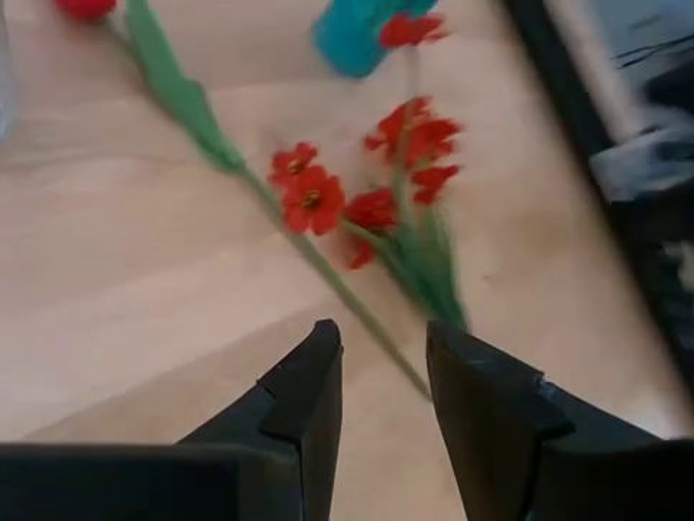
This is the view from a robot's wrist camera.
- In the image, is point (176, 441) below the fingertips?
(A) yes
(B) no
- (A)
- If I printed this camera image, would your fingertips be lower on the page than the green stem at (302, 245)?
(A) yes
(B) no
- (A)
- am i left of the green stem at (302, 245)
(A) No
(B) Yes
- (A)
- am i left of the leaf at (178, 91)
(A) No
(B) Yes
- (A)
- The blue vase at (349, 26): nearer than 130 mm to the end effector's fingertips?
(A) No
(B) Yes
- (A)
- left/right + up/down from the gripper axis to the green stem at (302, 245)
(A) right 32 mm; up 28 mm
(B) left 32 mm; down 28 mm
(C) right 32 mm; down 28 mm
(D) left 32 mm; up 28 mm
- (B)
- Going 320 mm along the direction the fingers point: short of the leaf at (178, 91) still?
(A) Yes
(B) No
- (B)
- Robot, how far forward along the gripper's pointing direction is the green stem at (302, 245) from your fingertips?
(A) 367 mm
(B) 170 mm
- (B)
